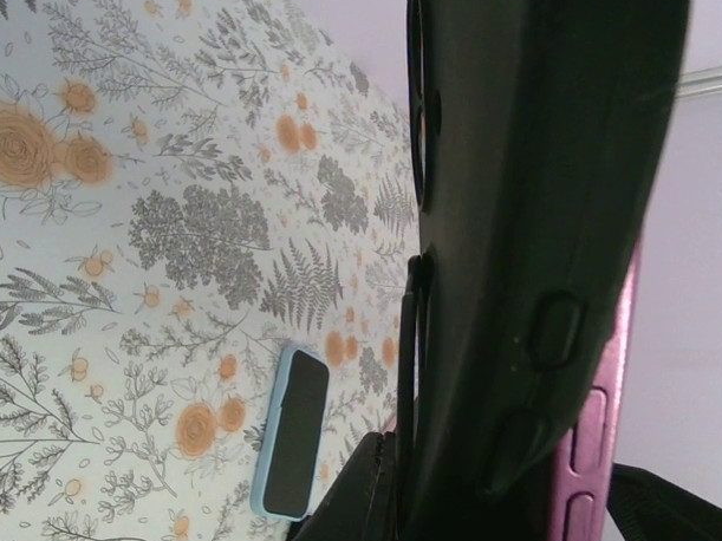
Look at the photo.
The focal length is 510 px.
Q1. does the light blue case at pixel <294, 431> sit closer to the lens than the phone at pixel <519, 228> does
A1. no

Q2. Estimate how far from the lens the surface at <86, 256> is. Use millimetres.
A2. approximately 331 millimetres

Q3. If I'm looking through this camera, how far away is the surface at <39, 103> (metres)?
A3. approximately 0.315 metres

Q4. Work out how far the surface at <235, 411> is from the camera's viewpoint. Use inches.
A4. approximately 17.0 inches

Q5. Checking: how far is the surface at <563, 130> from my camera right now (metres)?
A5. approximately 0.037 metres

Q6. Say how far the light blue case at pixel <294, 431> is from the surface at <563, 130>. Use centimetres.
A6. approximately 47.8 centimetres

